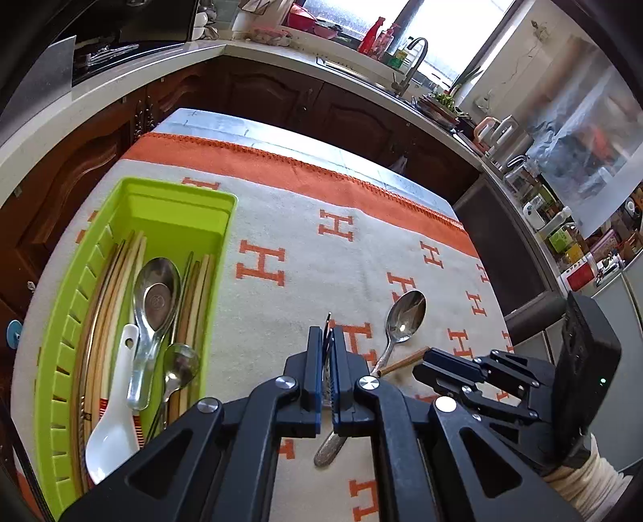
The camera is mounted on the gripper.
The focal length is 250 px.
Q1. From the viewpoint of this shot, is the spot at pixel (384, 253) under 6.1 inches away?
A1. No

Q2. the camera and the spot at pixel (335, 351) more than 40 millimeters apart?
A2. Yes

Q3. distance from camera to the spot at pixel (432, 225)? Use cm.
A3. It's 43.1 centimeters away.

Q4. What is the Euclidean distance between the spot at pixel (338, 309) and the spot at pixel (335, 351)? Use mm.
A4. ~137 millimeters

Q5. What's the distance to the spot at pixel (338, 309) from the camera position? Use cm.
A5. Estimated at 23.7 centimeters.

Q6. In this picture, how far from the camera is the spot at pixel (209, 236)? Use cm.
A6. I'd say 21.6 centimeters.

